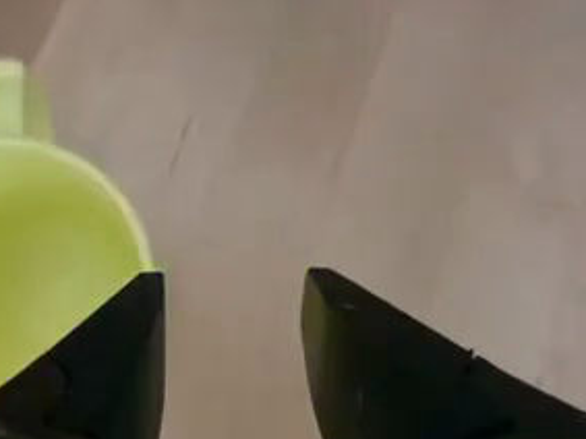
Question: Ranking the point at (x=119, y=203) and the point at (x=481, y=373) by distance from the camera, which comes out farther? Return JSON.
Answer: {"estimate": "point at (x=119, y=203)"}

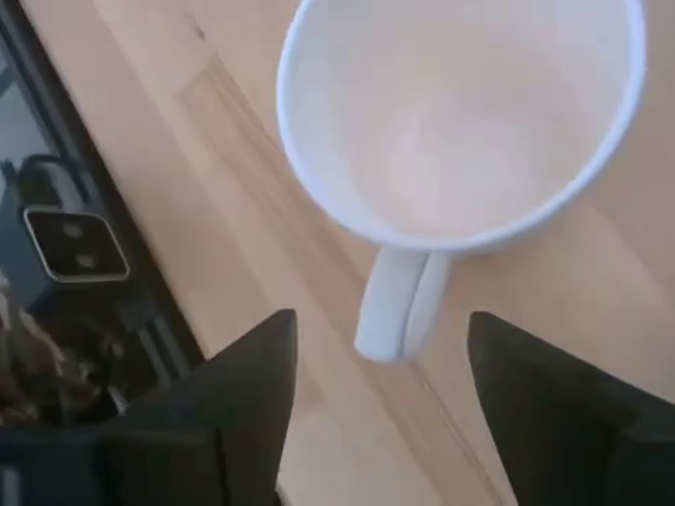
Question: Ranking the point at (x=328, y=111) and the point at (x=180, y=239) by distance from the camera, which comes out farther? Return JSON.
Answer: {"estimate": "point at (x=180, y=239)"}

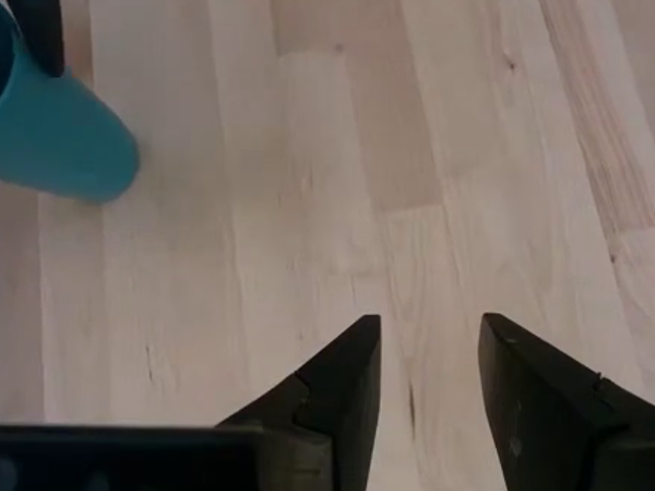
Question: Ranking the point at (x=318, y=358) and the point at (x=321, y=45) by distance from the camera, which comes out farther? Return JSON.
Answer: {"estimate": "point at (x=321, y=45)"}

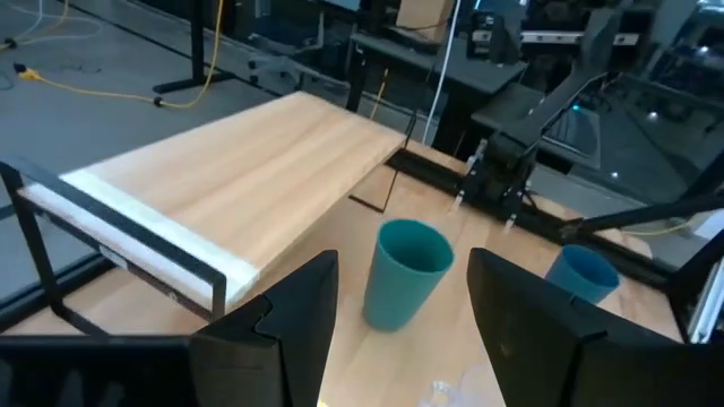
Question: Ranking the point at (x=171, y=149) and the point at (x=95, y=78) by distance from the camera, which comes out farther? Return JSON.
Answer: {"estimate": "point at (x=95, y=78)"}

